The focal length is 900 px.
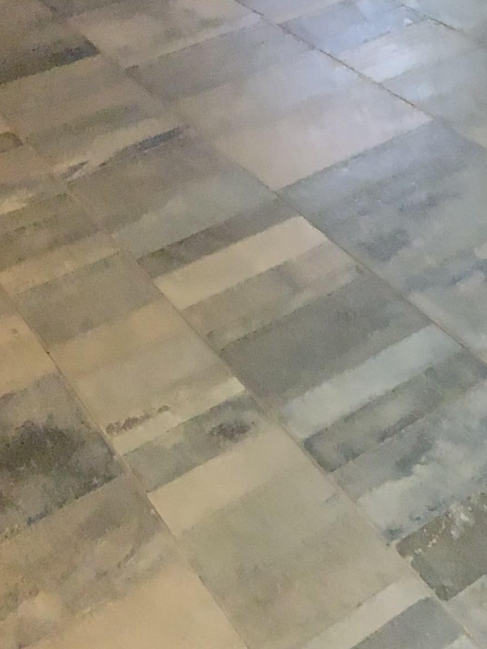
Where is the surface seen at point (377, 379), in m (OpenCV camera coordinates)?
(0.29, 0.12, 1.92)

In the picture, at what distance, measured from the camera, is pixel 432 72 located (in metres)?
2.89

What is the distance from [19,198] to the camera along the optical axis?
255 centimetres

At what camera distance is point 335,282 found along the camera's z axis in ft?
7.09

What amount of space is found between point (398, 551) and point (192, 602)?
0.37 meters

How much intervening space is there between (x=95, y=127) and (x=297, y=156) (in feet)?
2.20

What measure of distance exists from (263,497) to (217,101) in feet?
5.06

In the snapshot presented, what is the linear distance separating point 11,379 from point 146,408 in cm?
33

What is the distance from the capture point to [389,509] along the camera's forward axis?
1680 millimetres

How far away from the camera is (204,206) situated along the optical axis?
244 centimetres

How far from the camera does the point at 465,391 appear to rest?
6.14 feet

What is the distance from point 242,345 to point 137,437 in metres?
0.33

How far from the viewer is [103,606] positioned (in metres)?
1.59

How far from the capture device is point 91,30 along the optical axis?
334 centimetres

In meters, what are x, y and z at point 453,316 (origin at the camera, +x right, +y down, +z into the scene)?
(0.48, -0.02, 2.04)

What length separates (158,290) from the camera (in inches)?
86.5

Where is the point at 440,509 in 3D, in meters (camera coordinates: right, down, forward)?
(0.37, 0.34, 1.67)
